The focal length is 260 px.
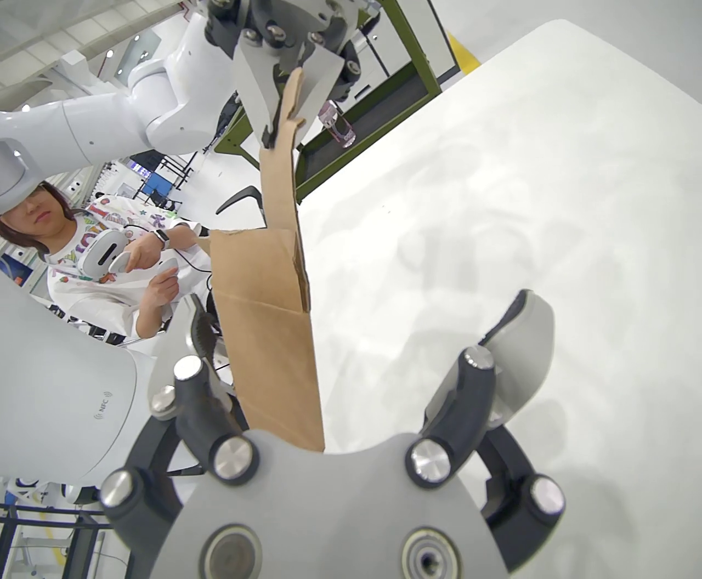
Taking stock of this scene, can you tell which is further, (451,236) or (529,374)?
(451,236)

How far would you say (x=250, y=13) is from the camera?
11.9 cm

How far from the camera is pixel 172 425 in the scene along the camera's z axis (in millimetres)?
70

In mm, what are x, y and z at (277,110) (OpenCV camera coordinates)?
(-31, -75, 117)

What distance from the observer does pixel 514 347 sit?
7.6 cm

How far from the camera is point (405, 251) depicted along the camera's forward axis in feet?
1.198

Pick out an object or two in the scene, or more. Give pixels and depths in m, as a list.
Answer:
- grey metal plate [340, 493]: 0.051 m

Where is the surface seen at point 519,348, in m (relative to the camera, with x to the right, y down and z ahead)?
(0.053, 0.022, 0.076)

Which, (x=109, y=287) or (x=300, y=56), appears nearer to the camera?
(x=300, y=56)

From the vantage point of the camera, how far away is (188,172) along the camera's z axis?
4.618 m

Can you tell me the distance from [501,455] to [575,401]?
17.9 centimetres

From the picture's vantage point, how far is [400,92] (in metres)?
0.933

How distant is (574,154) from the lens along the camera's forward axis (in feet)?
0.859

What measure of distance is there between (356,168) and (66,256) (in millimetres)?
840

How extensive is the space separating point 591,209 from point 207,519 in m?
0.340

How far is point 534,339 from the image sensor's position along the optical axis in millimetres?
78

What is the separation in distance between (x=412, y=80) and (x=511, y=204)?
34.98 inches

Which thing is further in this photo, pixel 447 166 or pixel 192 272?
pixel 192 272
